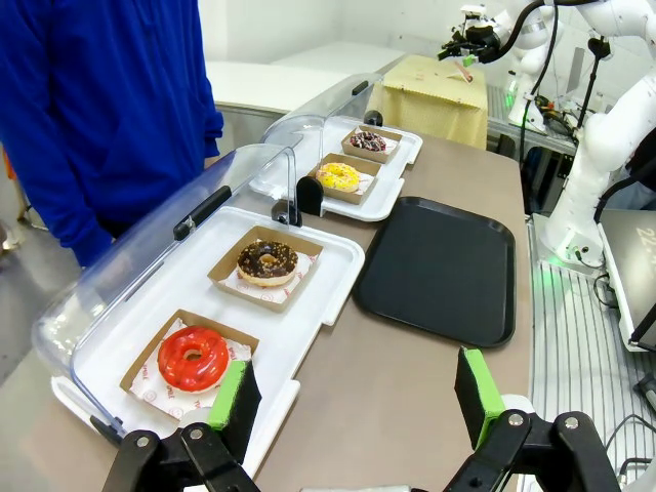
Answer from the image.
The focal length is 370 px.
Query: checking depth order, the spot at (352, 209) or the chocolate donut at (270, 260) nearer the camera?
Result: The chocolate donut at (270, 260)
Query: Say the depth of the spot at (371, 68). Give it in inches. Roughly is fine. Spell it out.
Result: Seventy inches
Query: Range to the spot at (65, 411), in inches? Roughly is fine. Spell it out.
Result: Fifteen inches
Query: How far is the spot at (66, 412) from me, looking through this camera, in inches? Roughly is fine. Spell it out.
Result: Fifteen inches
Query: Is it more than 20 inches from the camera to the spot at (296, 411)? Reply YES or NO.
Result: NO
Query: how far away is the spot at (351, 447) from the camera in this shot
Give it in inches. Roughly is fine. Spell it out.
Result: Fifteen inches
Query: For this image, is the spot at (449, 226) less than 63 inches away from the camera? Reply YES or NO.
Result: YES
